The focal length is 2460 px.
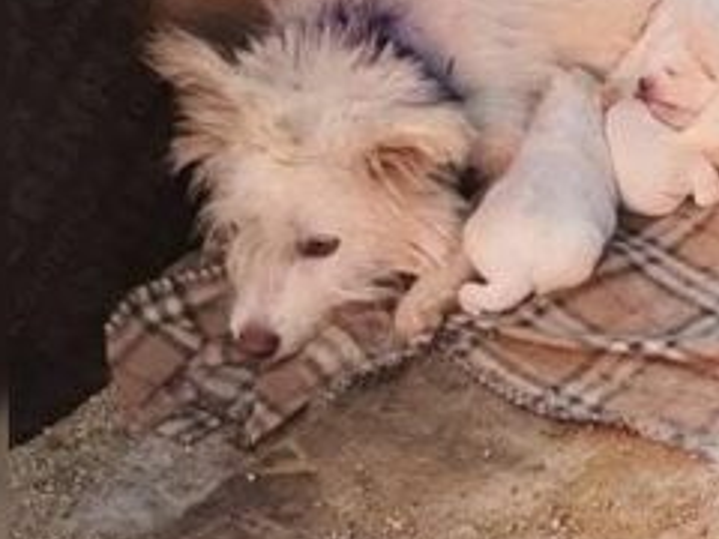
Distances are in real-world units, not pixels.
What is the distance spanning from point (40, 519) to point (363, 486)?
1.27 ft

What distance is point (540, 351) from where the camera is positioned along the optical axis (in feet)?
10.3

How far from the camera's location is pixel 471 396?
3114mm

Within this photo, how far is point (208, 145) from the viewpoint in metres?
3.28

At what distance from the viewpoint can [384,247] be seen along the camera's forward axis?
3238 mm

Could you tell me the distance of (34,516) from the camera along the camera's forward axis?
119 inches

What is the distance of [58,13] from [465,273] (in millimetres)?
622

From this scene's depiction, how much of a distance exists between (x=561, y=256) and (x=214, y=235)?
482 millimetres

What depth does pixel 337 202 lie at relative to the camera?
3.23m

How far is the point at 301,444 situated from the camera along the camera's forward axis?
307 centimetres

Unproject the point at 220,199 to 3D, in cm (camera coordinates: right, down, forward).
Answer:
(-18, -9, 328)

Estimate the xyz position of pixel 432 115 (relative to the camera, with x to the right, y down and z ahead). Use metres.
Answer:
(0.10, -0.20, 3.20)

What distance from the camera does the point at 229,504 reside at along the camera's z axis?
299cm

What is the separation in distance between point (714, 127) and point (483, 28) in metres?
0.38

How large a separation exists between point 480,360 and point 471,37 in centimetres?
53

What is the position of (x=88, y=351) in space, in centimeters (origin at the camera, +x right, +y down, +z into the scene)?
(-35, 11, 323)

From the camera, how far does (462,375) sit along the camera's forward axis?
3.15 meters

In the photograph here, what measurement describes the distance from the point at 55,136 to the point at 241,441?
1.53 ft
